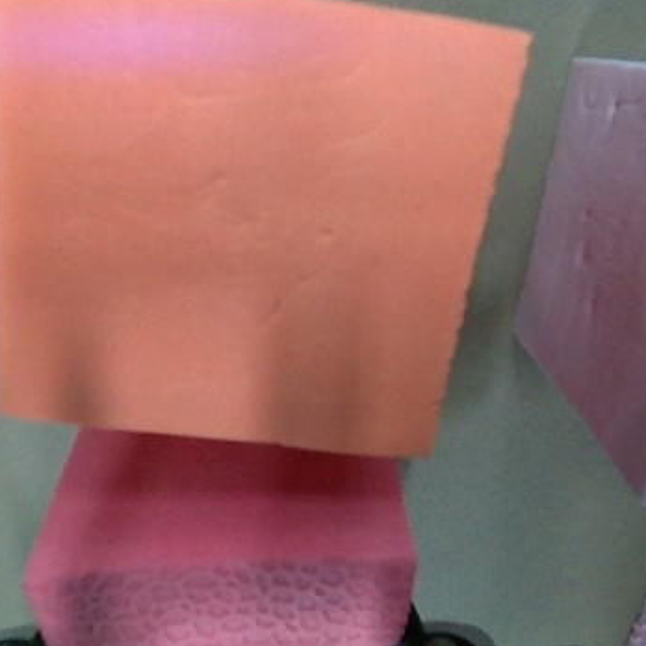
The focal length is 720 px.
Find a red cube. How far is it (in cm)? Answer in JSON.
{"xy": [221, 613], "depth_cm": 11.6}
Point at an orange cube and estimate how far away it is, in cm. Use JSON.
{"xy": [240, 203], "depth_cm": 8.4}
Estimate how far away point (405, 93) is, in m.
0.081
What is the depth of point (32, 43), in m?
0.076
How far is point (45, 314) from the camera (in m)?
0.088
